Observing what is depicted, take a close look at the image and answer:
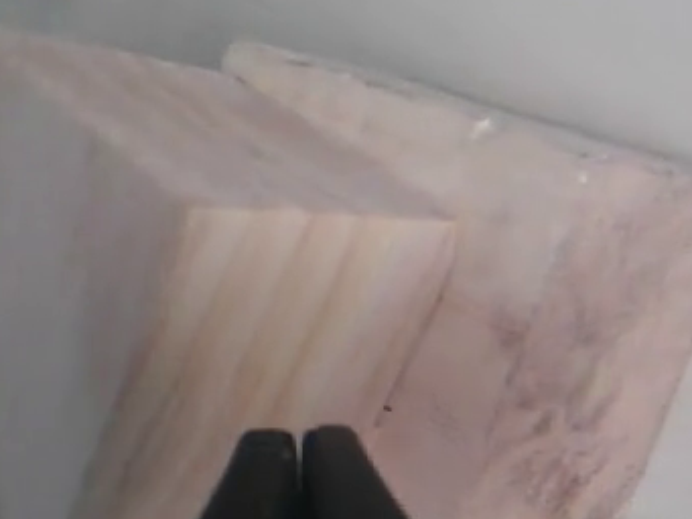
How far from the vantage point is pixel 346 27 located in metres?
0.276

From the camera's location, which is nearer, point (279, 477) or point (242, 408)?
point (279, 477)

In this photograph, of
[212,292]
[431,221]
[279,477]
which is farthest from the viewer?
[431,221]

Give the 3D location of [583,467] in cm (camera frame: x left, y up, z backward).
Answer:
(-4.5, -4.0, -19.6)

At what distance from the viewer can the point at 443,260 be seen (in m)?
0.164

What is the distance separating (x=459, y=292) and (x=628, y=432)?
66mm

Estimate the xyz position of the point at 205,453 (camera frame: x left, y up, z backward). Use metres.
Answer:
(0.019, -0.027, -0.139)

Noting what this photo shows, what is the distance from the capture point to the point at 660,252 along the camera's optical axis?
0.185m

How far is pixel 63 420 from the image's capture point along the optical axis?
128 mm

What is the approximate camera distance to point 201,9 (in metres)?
0.311

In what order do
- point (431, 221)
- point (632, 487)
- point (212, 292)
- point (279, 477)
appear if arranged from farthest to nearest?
point (632, 487), point (431, 221), point (212, 292), point (279, 477)

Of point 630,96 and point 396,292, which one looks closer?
point 396,292

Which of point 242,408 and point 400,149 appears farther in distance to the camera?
point 400,149

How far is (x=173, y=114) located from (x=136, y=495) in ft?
0.181

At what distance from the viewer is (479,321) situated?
163 millimetres

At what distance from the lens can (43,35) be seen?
36.0 cm

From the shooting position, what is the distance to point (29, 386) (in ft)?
0.434

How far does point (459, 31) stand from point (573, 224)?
0.370ft

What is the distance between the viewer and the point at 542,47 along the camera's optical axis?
0.241 m

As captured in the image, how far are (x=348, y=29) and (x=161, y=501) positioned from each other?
0.172 metres

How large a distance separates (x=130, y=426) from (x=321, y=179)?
0.048 meters

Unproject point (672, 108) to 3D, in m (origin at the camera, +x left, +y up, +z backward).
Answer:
(-0.071, 0.033, -0.223)
